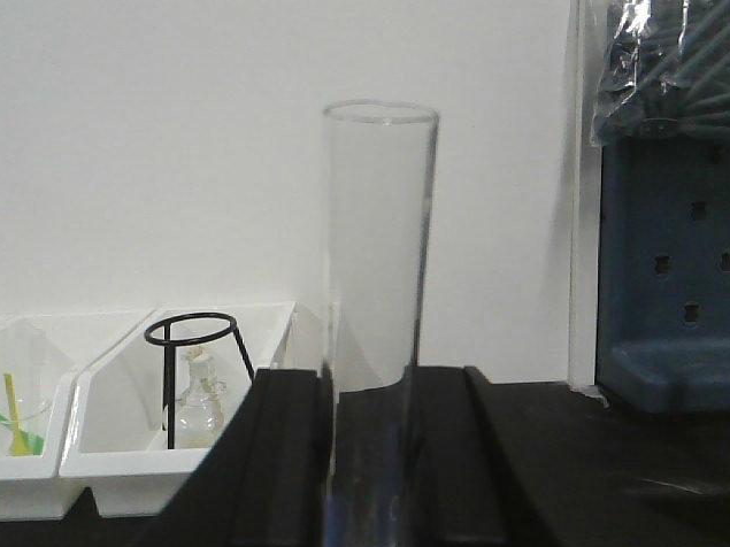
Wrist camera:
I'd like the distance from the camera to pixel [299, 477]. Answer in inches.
It's about 3.2 in away.
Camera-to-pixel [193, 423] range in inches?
It's 20.7 in away.
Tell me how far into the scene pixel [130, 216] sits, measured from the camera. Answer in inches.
24.8 in or so.
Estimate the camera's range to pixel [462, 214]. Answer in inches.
Maybe 24.9 in.
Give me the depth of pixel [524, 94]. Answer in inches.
Pixel [524, 94] sits about 23.7 in away.
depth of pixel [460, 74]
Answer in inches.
23.5 in from the camera.
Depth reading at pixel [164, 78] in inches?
Somewhere near 23.4 in.
